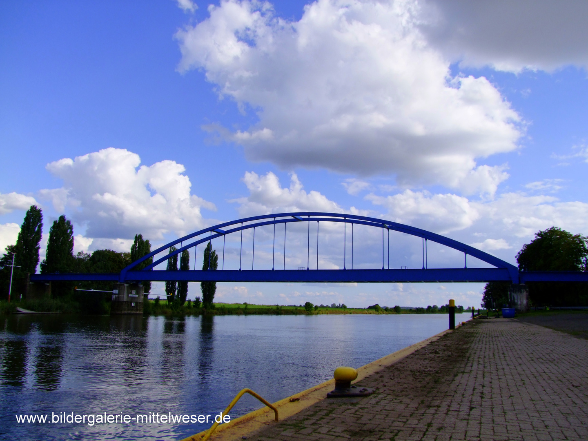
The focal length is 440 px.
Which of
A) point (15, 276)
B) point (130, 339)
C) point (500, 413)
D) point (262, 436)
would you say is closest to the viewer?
point (262, 436)

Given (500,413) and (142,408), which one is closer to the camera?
(500,413)

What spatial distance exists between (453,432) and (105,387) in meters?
8.94

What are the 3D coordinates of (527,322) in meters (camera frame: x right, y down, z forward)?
(17.25, 7.52, 32.25)

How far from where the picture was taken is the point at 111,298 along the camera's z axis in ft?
207

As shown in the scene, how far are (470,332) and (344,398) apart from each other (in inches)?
787

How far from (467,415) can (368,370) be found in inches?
169

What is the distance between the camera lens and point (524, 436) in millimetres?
4734

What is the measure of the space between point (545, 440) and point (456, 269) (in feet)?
141

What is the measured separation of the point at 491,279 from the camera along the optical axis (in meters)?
46.0

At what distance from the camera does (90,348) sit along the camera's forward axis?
1925 centimetres

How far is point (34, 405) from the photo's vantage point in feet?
29.2

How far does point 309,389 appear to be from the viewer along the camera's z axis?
751 cm

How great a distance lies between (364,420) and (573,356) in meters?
9.01

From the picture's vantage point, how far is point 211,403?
30.3ft

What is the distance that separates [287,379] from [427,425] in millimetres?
7496

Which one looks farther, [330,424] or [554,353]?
[554,353]

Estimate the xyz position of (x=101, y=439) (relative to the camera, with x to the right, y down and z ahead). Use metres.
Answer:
(-3.08, 3.50, 6.97)

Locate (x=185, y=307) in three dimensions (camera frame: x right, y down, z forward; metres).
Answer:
(-16.78, 13.43, 67.62)

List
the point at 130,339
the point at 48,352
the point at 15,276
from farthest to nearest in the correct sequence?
the point at 15,276, the point at 130,339, the point at 48,352

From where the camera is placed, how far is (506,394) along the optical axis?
6.98 meters

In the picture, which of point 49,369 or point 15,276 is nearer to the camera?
point 49,369

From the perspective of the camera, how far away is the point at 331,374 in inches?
514
